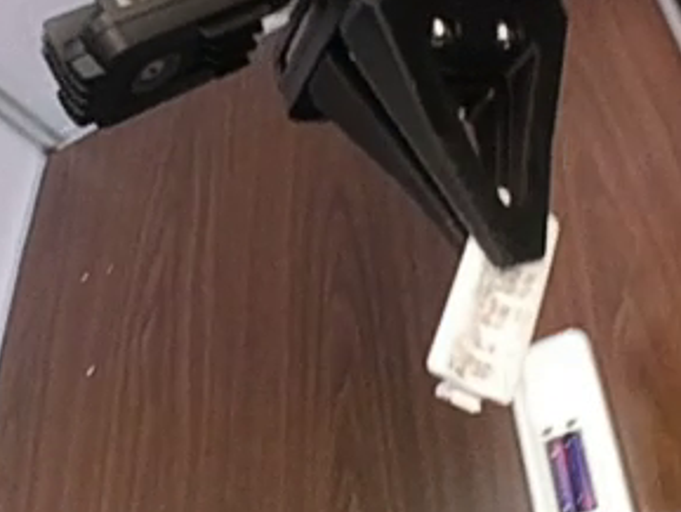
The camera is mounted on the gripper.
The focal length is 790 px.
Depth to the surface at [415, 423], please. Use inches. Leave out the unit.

18.8

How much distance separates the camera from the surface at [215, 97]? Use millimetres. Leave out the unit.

765

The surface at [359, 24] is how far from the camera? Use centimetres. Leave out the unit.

20.0

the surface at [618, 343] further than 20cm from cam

Yep

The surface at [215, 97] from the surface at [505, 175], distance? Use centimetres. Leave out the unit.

59.0

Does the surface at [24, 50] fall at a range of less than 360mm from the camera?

Nope

